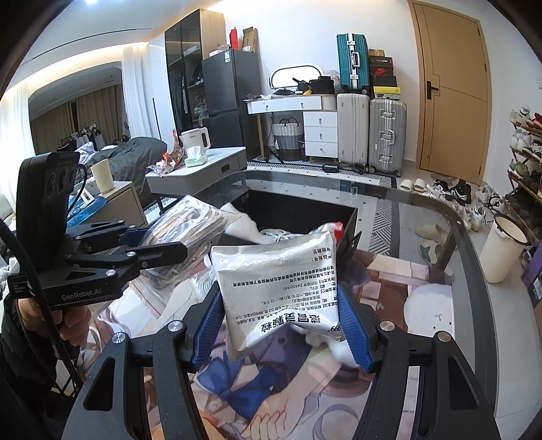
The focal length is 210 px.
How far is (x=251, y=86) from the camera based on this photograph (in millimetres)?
2029

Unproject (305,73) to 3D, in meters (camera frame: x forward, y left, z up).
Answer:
(1.800, -0.276, 1.818)

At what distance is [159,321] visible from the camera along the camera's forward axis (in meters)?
0.21

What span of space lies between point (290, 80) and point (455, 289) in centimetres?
254.0

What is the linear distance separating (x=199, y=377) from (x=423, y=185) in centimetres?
188.2

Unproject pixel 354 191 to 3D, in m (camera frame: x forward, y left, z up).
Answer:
(0.518, -0.193, 0.116)

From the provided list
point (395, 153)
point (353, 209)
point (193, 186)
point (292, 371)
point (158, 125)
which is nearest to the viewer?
point (292, 371)

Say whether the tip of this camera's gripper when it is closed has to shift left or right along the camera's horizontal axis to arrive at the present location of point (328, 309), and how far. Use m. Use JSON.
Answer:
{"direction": "right", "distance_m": 0.025}

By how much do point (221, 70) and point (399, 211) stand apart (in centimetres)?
248.4

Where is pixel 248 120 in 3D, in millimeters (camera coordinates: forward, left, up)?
(2158, 388, 1351)

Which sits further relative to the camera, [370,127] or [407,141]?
[407,141]

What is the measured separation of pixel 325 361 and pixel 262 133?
256.6 cm

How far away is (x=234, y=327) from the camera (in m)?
0.10

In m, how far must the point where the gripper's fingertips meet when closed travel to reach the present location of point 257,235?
0.13

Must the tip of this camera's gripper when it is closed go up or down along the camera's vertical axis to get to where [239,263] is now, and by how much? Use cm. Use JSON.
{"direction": "up", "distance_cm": 2.0}

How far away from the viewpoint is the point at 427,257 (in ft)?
0.92

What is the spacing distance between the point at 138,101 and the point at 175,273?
3.90m

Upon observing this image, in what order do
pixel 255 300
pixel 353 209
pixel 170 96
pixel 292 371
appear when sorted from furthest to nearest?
pixel 170 96, pixel 353 209, pixel 292 371, pixel 255 300

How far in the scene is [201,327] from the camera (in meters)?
0.08

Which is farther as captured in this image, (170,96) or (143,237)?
(170,96)

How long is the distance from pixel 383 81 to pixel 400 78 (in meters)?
0.41

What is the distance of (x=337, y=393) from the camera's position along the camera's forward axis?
0.14 m

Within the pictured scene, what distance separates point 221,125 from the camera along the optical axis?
2.23m

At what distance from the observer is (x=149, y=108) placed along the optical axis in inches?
99.82

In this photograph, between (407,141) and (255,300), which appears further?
(407,141)

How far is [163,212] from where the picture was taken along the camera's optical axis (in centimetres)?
139.5

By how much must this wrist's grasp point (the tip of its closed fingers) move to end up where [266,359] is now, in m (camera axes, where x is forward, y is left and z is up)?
(0.050, 0.016, -0.087)
